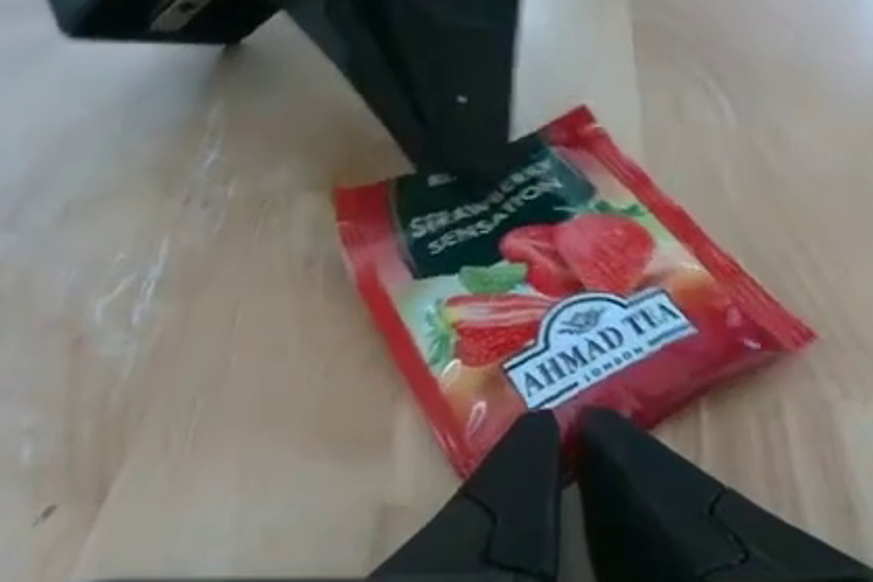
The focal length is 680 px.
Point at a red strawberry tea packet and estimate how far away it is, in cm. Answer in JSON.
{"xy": [558, 294], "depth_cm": 10.9}
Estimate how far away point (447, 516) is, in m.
0.070
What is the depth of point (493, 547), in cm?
6.3
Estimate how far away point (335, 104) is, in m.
0.153
